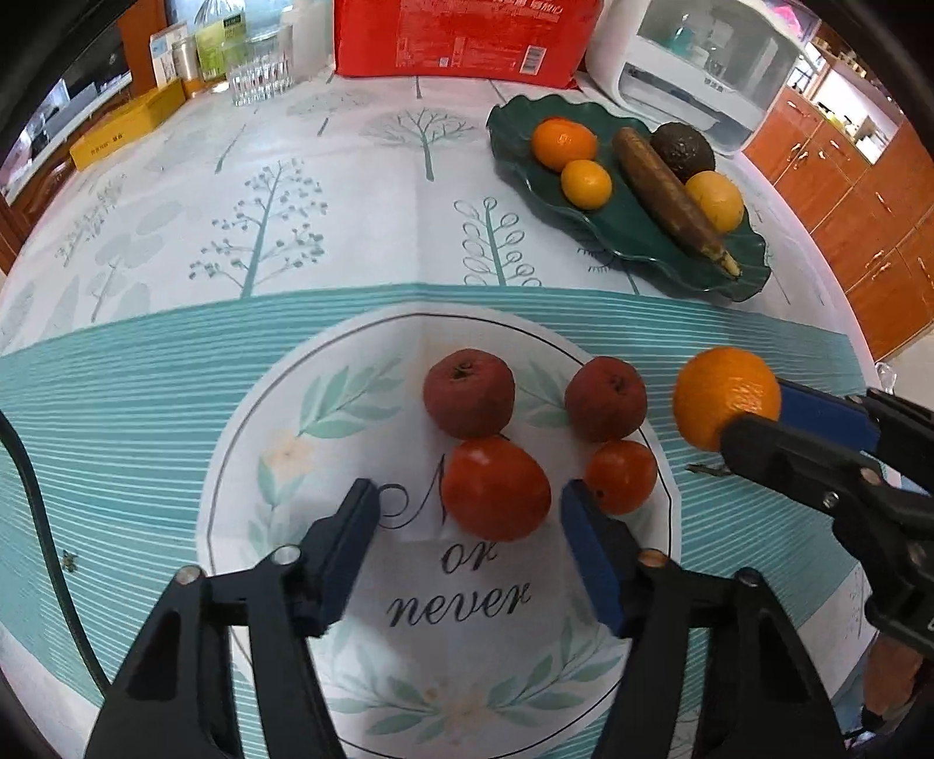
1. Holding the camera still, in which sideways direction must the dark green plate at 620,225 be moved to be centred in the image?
left
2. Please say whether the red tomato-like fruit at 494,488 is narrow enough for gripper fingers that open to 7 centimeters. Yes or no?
yes
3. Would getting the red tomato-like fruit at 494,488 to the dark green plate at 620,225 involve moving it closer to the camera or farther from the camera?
farther
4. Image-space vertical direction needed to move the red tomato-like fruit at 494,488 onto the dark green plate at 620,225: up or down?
up
